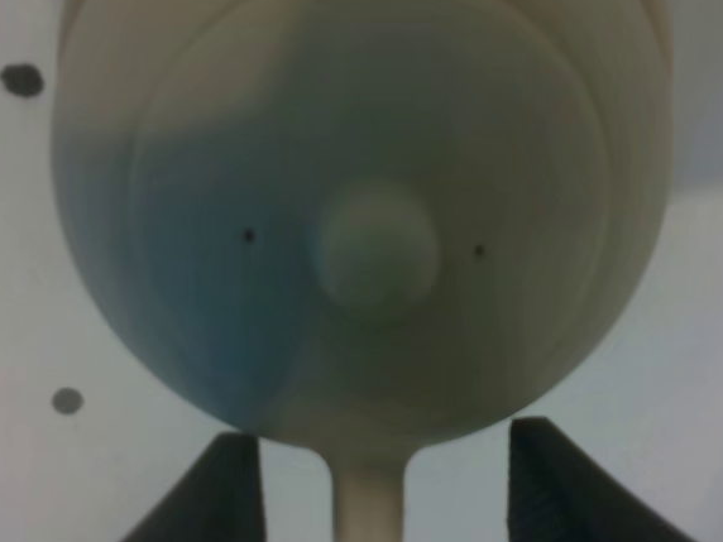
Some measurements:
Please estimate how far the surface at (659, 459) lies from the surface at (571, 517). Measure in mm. Roughly 121 millimeters.
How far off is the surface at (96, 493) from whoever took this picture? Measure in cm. Roughly 18.9 centimeters.
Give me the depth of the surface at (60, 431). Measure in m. Roughly 0.182 meters.
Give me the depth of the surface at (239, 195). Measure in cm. Roughly 9.6 centimeters.
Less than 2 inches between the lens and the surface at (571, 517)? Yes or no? No.
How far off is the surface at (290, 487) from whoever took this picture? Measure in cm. Roughly 18.9 centimeters.
